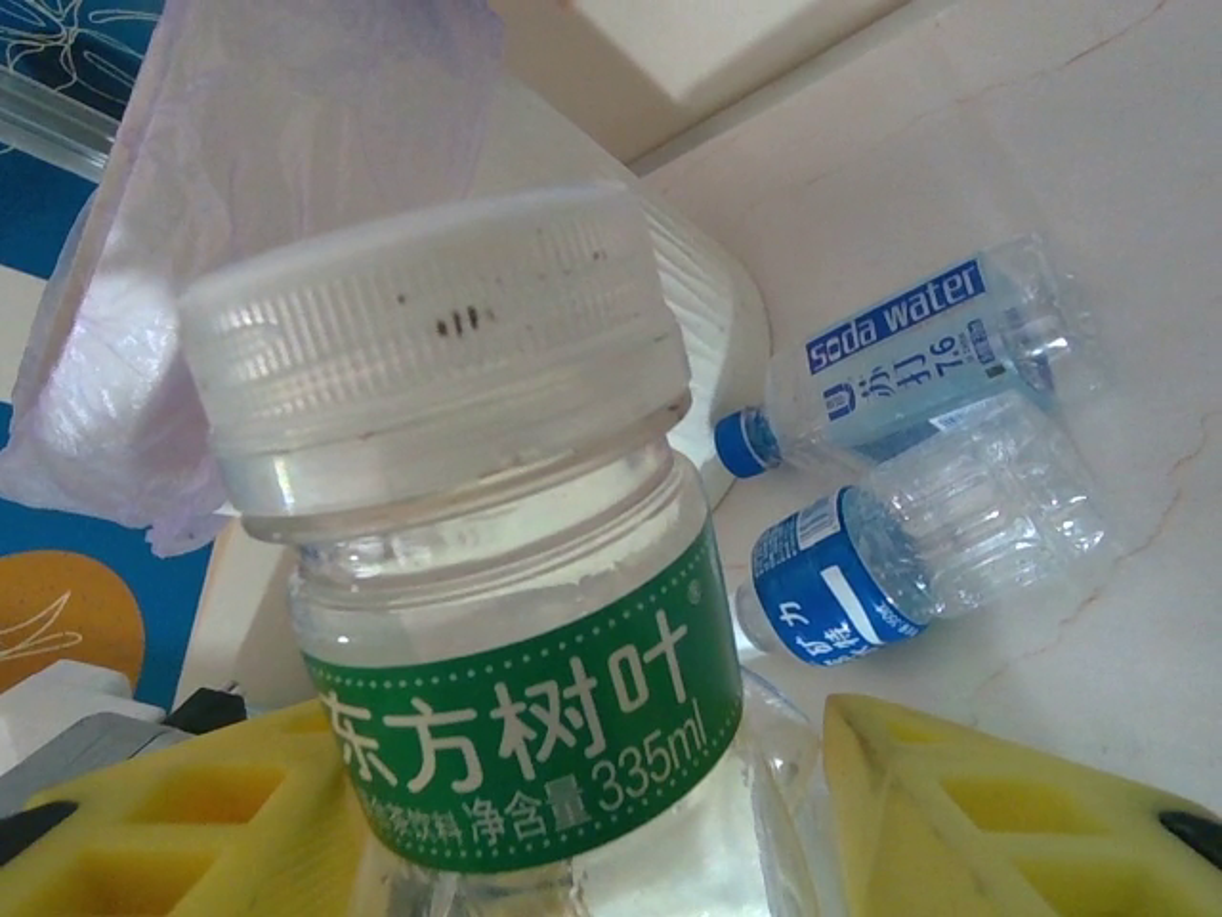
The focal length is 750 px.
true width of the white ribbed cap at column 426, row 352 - 21 mm
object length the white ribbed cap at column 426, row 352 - 43 mm
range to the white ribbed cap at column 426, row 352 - 58 mm
